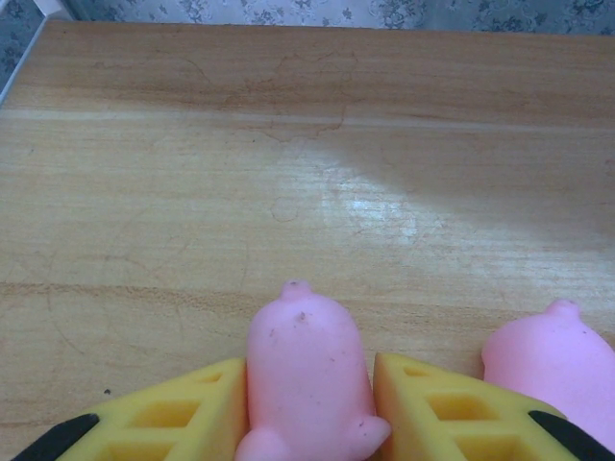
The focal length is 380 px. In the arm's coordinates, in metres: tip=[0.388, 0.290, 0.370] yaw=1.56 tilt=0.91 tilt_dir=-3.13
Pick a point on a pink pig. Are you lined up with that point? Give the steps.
Pink pig: pixel (306, 366)
Where the gripper would land if lowered straight down: (313, 372)
Error right in the picture ≈ 0.000 m
Error up in the picture ≈ -0.001 m
Picture right, in the arm's axes = (cos(yaw), sin(yaw)) = (cos(1.56), sin(1.56)) = (0.011, 1.000)
Picture up, in the arm's axes = (-sin(yaw), cos(yaw)) = (-1.000, 0.011)
Move = error right × picture right + error up × picture up = 0.000 × (0.011, 1.000) + (-0.001) × (-1.000, 0.011) = (0.001, 0.000) m
Target = tip + move = (0.388, 0.290) + (0.001, 0.000) = (0.389, 0.290) m
Length of the move = √(0.001² + 0.000²) = 0.001 m
Lined up (within 0.02 m)? 0.001 < 0.02, so yes
